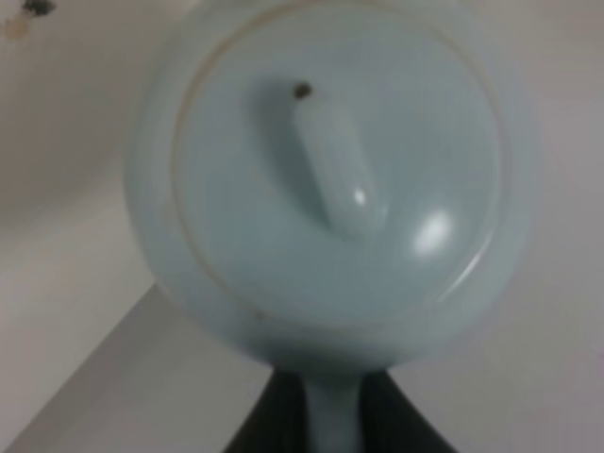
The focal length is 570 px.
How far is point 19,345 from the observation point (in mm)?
307

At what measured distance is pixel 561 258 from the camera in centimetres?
36.9

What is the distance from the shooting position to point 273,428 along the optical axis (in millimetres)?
90

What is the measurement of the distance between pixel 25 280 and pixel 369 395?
22.2 cm

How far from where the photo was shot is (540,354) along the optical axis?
37.5 cm

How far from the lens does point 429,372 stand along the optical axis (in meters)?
0.388

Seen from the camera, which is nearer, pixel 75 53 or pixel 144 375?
pixel 75 53

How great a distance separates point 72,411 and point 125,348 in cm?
5.8

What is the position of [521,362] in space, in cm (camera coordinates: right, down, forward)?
(14.1, 8.8, 37.7)

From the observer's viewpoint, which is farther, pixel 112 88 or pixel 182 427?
pixel 182 427

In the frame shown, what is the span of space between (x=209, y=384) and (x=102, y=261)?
0.121 meters

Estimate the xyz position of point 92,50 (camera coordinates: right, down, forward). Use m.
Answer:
(-0.075, -0.063, 0.206)

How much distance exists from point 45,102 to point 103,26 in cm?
3.4

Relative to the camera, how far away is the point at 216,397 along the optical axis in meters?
0.380

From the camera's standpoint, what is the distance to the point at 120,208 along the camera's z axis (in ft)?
0.942

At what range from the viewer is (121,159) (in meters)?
0.261

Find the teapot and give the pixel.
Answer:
[330, 179]

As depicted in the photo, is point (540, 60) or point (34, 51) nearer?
point (34, 51)
